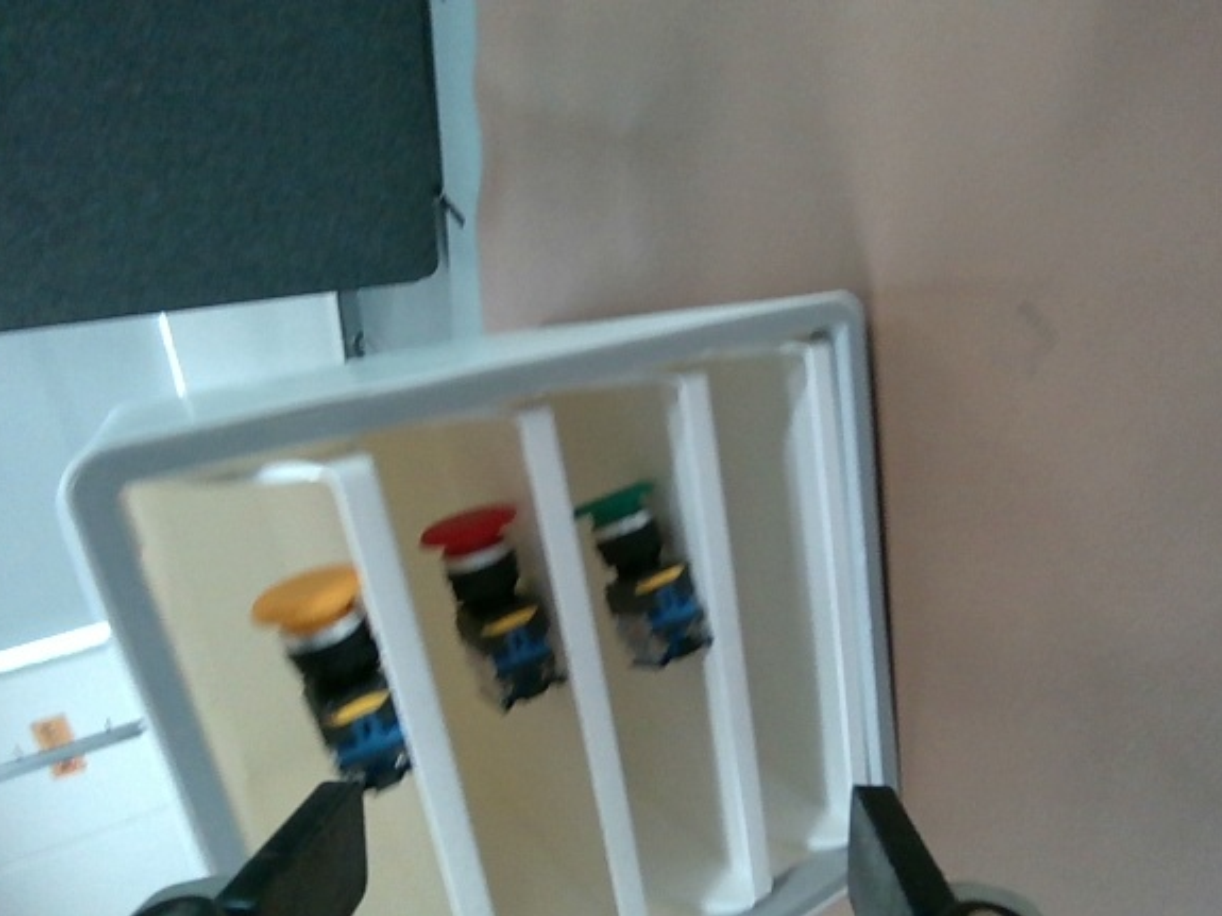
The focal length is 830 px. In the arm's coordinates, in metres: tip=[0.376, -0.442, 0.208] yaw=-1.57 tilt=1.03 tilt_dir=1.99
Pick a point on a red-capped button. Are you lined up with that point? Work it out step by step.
Red-capped button: at (483, 604)
Spot straight below the gripper: (1164, 545)
Gap right in the picture ≈ -0.167 m
Gap up in the picture ≈ -0.044 m
Picture right, in the arm's axes = (cos(yaw), sin(yaw)) = (cos(-1.57), sin(-1.57)) = (0.001, -1.000)
Picture up, in the arm's axes = (-sin(yaw), cos(yaw)) = (1.000, 0.001)
Move = gap right × picture right + gap up × picture up = -0.167 × (0.001, -1.000) + (-0.044) × (1.000, 0.001) = (-0.044, 0.167) m
Target = tip + move = (0.376, -0.442) + (-0.044, 0.167) = (0.332, -0.275) m
Length of the move = √((-0.044)² + 0.167²) = 0.173 m
Lined up (within 0.02 m)? 0.173 ≥ 0.02, so no
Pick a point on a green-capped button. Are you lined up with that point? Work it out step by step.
Green-capped button: at (638, 577)
Spot straight below the gripper: (1164, 545)
Gap right in the picture ≈ -0.153 m
Gap up in the picture ≈ -0.047 m
Picture right, in the arm's axes = (cos(yaw), sin(yaw)) = (cos(-1.57), sin(-1.57)) = (0.001, -1.000)
Picture up, in the arm's axes = (-sin(yaw), cos(yaw)) = (1.000, 0.001)
Move = gap right × picture right + gap up × picture up = -0.153 × (0.001, -1.000) + (-0.047) × (1.000, 0.001) = (-0.047, 0.153) m
Target = tip + move = (0.376, -0.442) + (-0.047, 0.153) = (0.329, -0.289) m
Length of the move = √((-0.047)² + 0.153²) = 0.160 m
Lined up (within 0.02 m)? 0.160 ≥ 0.02, so no
